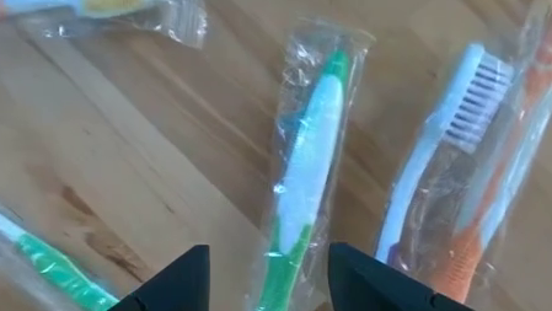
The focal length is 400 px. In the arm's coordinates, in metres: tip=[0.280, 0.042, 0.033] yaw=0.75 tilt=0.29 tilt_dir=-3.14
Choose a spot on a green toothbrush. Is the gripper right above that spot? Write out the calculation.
Green toothbrush: pixel (301, 202)
Where the gripper would land: (284, 236)
Offset right in the picture ≈ 0.005 m
Offset up in the picture ≈ 0.012 m
Picture right, in the arm's axes = (cos(yaw), sin(yaw)) = (cos(0.75), sin(0.75)) = (0.732, 0.682)
Picture up, in the arm's axes = (-sin(yaw), cos(yaw)) = (-0.682, 0.732)
Move = offset right · picture right + offset up · picture up = 0.005 · (0.732, 0.682) + 0.012 · (-0.682, 0.732) = (-0.005, 0.012) m
New position = tip + move = (0.280, 0.042) + (-0.005, 0.012) = (0.275, 0.054) m
Length of the move = √((-0.005)² + 0.012²) = 0.013 m
Lined up (within 0.02 m)? 0.013 < 0.02, so yes
